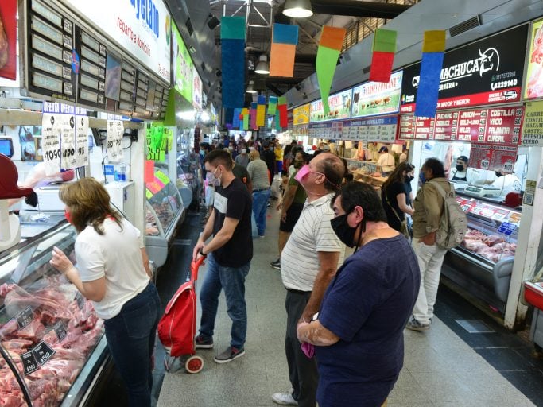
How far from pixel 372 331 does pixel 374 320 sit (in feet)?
0.21

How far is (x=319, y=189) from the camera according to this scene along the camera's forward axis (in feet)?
8.97

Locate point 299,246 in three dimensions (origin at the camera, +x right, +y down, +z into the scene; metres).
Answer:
(0.18, 0.28, 2.69)

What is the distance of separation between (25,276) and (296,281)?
1798mm

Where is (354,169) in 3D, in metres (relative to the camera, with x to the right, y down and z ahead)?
(2.39, -0.97, 11.72)

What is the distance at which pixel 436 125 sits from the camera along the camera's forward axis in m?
7.05

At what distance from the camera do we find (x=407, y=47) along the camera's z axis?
23.4ft

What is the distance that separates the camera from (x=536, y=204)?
4.62 m

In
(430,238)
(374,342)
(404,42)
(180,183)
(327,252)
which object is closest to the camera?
(374,342)

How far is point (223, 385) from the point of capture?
3415 mm

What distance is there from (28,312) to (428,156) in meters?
7.41

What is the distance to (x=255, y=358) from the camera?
151 inches

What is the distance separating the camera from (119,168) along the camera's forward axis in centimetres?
483

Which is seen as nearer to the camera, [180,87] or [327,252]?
[327,252]

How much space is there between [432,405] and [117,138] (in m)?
3.41

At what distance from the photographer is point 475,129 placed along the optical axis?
19.8 ft

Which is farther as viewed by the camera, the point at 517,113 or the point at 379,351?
the point at 517,113

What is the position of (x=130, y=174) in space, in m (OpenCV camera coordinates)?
(-1.65, -0.34, 4.79)

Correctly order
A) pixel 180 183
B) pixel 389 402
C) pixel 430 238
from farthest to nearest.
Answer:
pixel 180 183 → pixel 430 238 → pixel 389 402

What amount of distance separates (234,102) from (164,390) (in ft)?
18.2

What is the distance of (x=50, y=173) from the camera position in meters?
2.26

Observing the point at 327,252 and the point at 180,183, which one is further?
the point at 180,183

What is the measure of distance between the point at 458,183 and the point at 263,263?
3508mm
